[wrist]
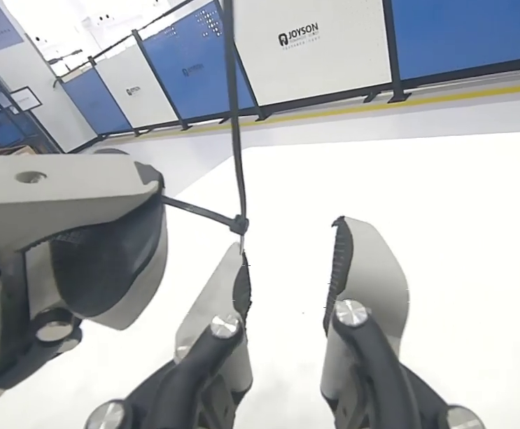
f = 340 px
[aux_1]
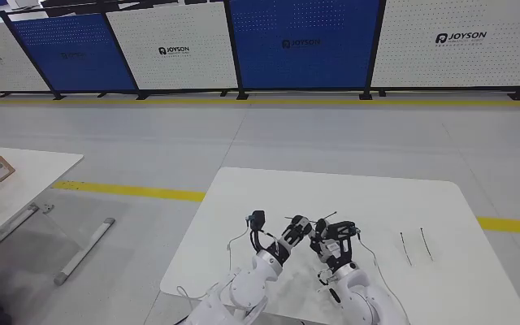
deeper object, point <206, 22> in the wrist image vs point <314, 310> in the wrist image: Point <206, 22> in the wrist image.
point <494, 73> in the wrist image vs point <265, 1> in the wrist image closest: Point <494, 73> in the wrist image.
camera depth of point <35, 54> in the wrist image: 4.8 m.
